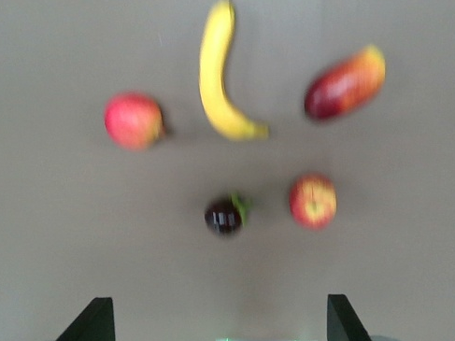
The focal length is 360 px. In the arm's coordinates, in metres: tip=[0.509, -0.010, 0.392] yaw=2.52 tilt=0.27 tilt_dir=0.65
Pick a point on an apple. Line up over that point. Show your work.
Apple: pixel (313, 201)
Spot straight below the gripper: (259, 117)
Offset right in the picture ≈ 0.077 m
Offset up in the picture ≈ -0.106 m
Picture right, in the arm's axes = (cos(yaw), sin(yaw)) = (cos(2.52), sin(2.52)) = (-0.813, 0.582)
Picture up, in the arm's axes = (-sin(yaw), cos(yaw)) = (-0.582, -0.813)
Move = offset right × picture right + offset up × picture up = 0.077 × (-0.813, 0.582) + (-0.106) × (-0.582, -0.813) = (-0.001, 0.131) m
New position = tip + move = (0.509, -0.010) + (-0.001, 0.131) = (0.508, 0.121) m
Length of the move = √((-0.001)² + 0.131²) = 0.131 m
Lined up before the move (within 0.02 m)? 0.131 ≥ 0.02, so no
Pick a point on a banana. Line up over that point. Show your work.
Banana: pixel (220, 79)
Spot straight below the gripper: (259, 117)
Offset right in the picture ≈ -0.053 m
Offset up in the picture ≈ 0.060 m
Picture right, in the arm's axes = (cos(yaw), sin(yaw)) = (cos(2.52), sin(2.52)) = (-0.813, 0.582)
Picture up, in the arm's axes = (-sin(yaw), cos(yaw)) = (-0.582, -0.813)
Move = offset right × picture right + offset up × picture up = -0.053 × (-0.813, 0.582) + 0.060 × (-0.582, -0.813) = (0.008, -0.080) m
New position = tip + move = (0.509, -0.010) + (0.008, -0.080) = (0.517, -0.090) m
Length of the move = √(0.008² + (-0.080)²) = 0.080 m
Lined up before the move (within 0.02 m)? 0.080 ≥ 0.02, so no
